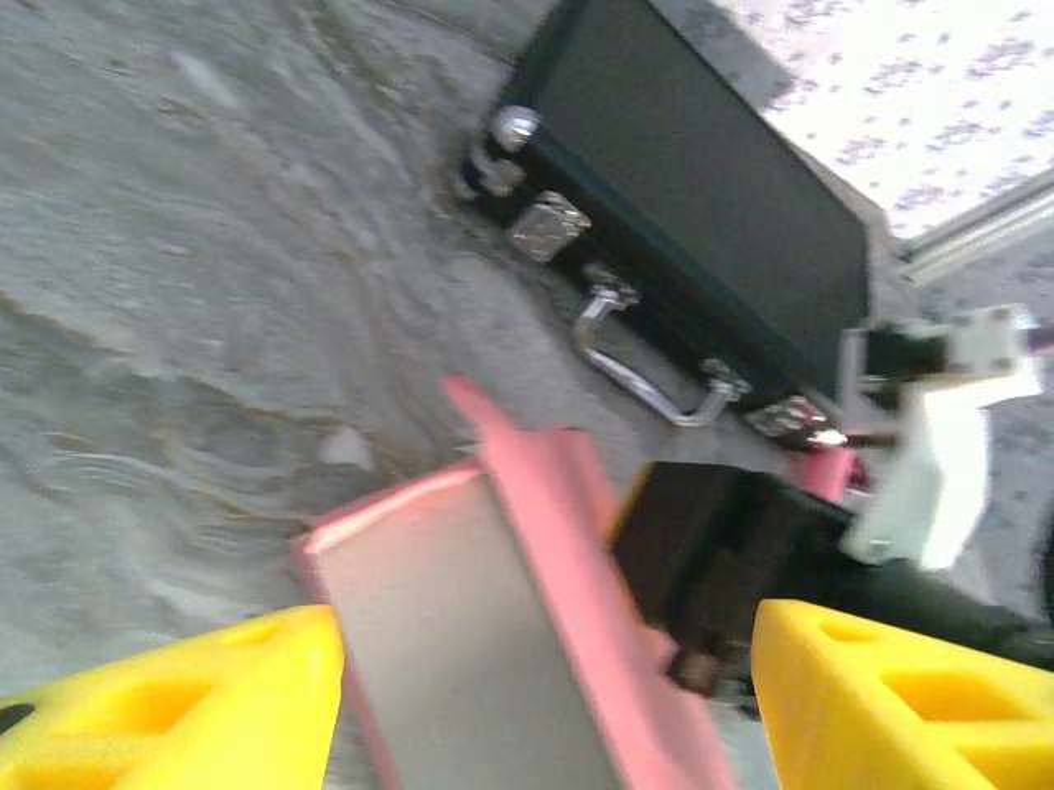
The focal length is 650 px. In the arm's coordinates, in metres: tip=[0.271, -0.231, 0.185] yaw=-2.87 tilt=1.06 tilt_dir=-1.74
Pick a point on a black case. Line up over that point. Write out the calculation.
Black case: pixel (628, 171)
Where the gripper would land: (240, 679)
Offset right in the image: about 0.130 m
Offset up in the image: about 0.247 m
Image right, in the arm's axes = (cos(yaw), sin(yaw)) = (cos(-2.87), sin(-2.87)) = (-0.963, -0.268)
Image up, in the arm's axes = (-sin(yaw), cos(yaw)) = (0.268, -0.963)
Move = offset right * image right + offset up * image up = 0.130 * (-0.963, -0.268) + 0.247 * (0.268, -0.963) = (-0.059, -0.273) m
Goal = tip + move = (0.271, -0.231) + (-0.059, -0.273) = (0.212, -0.504) m
Length of the move = sqrt((-0.059)^2 + (-0.273)^2) = 0.279 m
Lined up before moving (within 0.02 m)? 0.279 >= 0.02, so no
